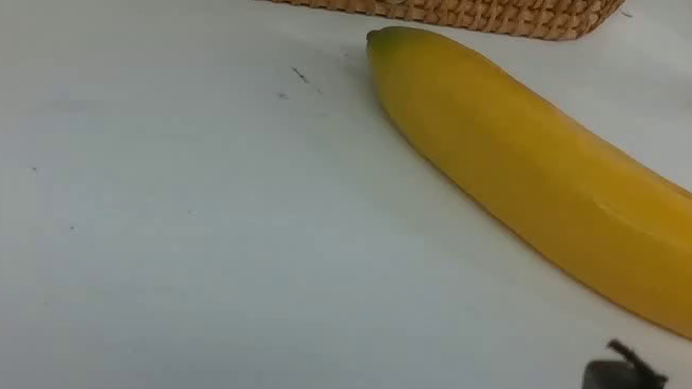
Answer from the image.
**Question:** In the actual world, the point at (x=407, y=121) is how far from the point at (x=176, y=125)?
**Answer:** 70 millimetres.

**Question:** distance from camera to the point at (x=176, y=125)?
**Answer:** 279 millimetres.

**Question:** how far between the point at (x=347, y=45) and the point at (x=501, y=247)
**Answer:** 95 millimetres.

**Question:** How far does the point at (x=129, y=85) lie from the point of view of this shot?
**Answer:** 284 millimetres.

